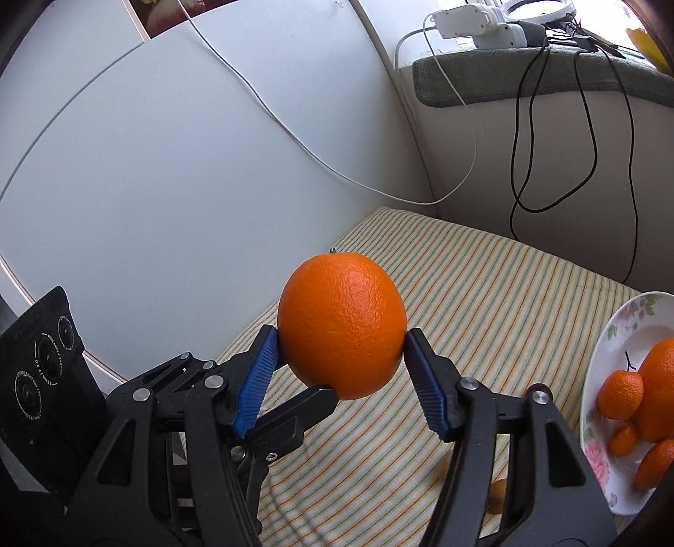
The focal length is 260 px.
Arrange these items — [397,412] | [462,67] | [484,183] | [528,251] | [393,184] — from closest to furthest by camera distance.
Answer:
1. [397,412]
2. [528,251]
3. [462,67]
4. [484,183]
5. [393,184]

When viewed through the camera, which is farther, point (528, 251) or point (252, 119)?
point (252, 119)

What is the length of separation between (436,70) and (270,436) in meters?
0.44

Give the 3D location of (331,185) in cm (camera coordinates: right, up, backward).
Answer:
(-1.1, 11.5, -35.8)

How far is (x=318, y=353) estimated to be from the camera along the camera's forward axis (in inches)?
3.94

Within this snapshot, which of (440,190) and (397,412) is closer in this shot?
(397,412)

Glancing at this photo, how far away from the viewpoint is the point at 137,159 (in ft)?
0.66

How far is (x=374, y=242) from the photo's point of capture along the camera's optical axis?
1.147 feet

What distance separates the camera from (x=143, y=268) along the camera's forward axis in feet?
0.79

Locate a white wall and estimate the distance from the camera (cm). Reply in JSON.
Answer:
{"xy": [169, 168], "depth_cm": 22.8}

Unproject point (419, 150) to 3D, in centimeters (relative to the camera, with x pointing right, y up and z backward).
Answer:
(15.1, 21.6, -43.5)

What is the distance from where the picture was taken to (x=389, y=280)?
122 mm

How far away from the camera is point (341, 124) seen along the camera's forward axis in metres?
0.33

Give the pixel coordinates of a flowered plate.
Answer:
[607, 336]

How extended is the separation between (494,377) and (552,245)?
0.29 metres

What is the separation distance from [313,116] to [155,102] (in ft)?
0.68

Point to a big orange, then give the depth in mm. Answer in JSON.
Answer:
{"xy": [340, 323], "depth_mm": 101}

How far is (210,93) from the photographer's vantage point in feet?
0.73

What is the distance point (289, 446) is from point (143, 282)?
271 millimetres

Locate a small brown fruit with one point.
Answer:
(499, 489)

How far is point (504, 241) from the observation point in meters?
0.25
